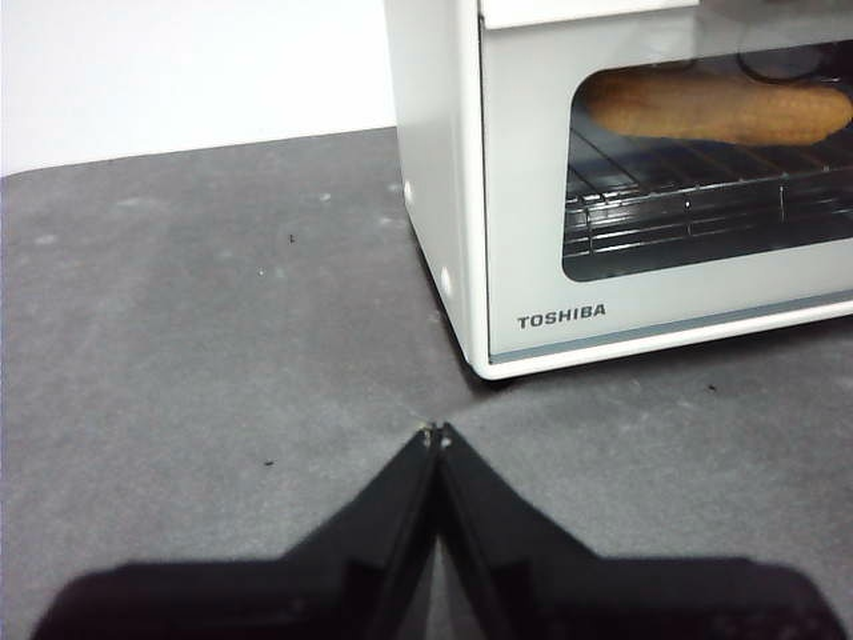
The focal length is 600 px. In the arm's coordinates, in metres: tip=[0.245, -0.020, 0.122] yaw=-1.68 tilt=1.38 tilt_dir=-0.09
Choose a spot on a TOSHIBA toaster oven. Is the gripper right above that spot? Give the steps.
TOSHIBA toaster oven: pixel (533, 240)
Where the gripper would land: below the image
Gap right in the image ≈ 0.038 m
Gap up in the image ≈ 0.135 m
Image right, in the arm's axes = (cos(yaw), sin(yaw)) = (cos(-1.68), sin(-1.68)) = (-0.109, -0.994)
Image up, in the arm's axes = (-sin(yaw), cos(yaw)) = (0.994, -0.109)
Move = gap right × image right + gap up × image up = 0.038 × (-0.109, -0.994) + 0.135 × (0.994, -0.109) = (0.130, -0.052) m
Goal = tip + move = (0.245, -0.020) + (0.130, -0.052) = (0.375, -0.072) m
Distance to move = √(0.130² + (-0.052)²) = 0.140 m
Lined up (within 0.02 m)? 0.140 ≥ 0.02, so no
